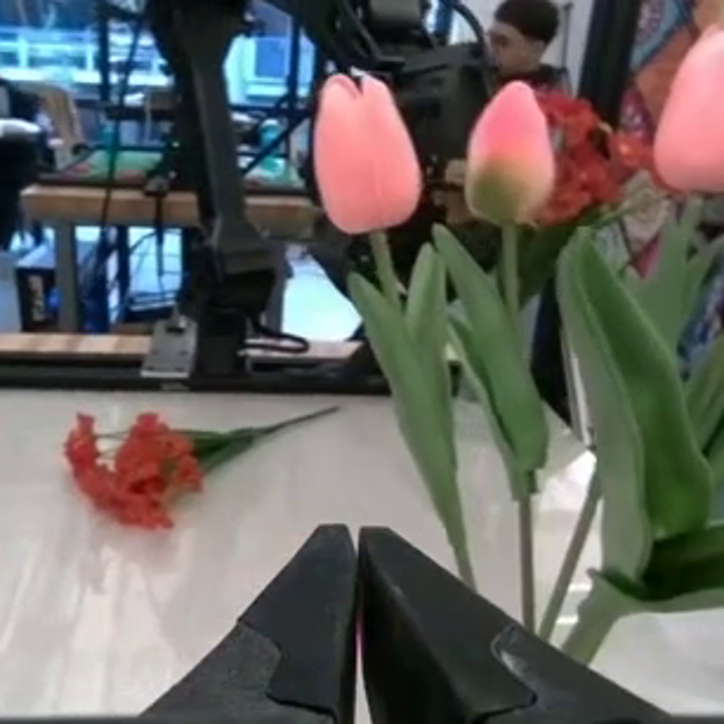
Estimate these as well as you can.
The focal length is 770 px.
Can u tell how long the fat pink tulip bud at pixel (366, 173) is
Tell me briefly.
4.7 cm.
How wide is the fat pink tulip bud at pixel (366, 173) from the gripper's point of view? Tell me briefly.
Around 2.9 cm across.
